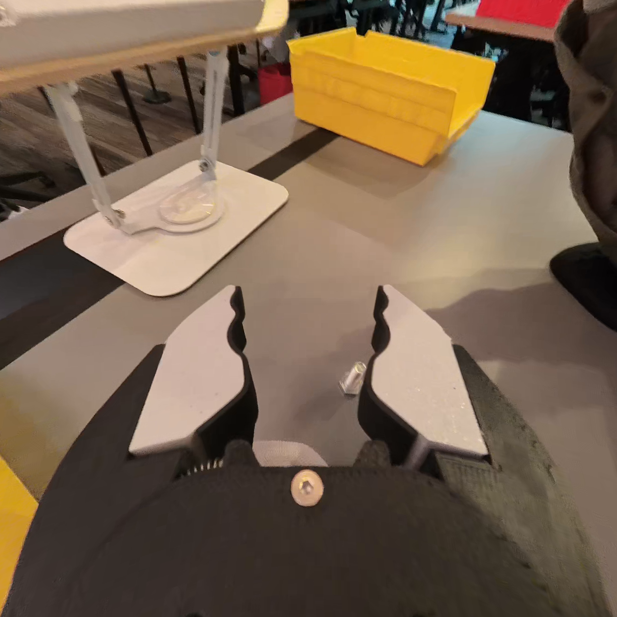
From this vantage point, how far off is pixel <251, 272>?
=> Approximately 0.271 meters.
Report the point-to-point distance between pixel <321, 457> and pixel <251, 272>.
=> Approximately 0.181 meters.
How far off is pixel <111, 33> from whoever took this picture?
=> Approximately 0.149 meters.
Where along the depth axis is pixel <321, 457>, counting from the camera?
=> Approximately 0.178 meters.
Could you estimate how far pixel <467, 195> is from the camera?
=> Approximately 0.381 meters.
